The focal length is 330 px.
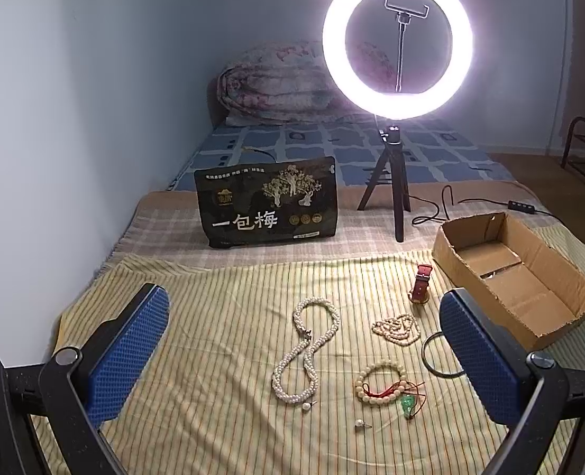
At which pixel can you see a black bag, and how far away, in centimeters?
(267, 208), 55.0 centimeters

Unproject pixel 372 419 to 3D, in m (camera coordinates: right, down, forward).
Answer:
(0.083, 0.201, 0.308)

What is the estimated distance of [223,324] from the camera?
427mm

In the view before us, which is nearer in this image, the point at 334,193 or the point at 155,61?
the point at 334,193

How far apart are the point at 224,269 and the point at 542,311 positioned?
500mm

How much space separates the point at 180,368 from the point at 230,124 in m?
1.081

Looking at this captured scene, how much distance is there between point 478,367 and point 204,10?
1.362 metres

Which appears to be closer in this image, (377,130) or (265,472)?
(265,472)

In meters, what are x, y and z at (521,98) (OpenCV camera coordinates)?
(1.479, -0.844, 1.574)

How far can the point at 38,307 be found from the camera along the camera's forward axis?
35.3 cm

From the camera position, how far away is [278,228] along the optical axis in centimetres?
56.5

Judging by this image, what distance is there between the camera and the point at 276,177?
1.727 feet

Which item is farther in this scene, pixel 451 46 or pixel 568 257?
pixel 568 257

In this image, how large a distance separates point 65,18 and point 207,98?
0.832 metres

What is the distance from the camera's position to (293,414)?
0.320 meters

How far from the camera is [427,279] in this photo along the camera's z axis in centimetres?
41.3

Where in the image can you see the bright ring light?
(398,42)

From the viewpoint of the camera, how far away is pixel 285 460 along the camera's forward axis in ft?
0.888

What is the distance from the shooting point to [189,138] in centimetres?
99.3

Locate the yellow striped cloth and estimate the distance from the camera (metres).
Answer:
(205, 433), 0.296 metres
